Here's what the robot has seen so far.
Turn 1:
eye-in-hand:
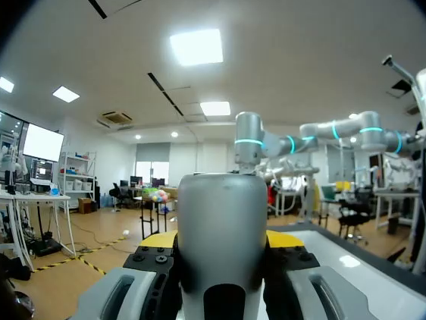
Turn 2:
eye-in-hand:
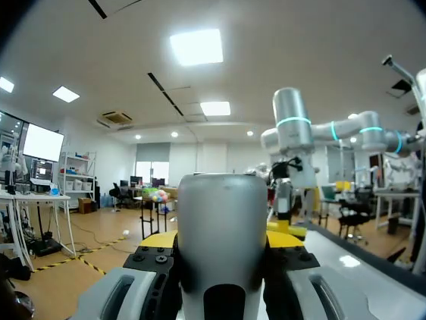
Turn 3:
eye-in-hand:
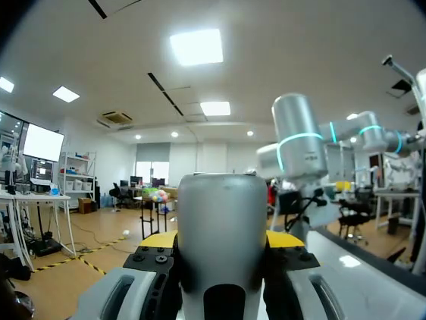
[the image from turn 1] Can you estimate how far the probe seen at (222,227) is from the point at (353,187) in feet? 18.5
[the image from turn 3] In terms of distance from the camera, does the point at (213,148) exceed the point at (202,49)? yep
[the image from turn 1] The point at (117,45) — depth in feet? 4.6
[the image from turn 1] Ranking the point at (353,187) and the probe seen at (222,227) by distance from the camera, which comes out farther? point at (353,187)
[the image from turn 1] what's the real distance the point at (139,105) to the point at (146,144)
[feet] 8.5
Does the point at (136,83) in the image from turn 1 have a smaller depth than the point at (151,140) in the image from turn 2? yep
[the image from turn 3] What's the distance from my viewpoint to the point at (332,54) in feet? 4.4
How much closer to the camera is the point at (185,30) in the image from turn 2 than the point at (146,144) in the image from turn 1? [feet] 13.7
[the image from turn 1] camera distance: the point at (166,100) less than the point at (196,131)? yep
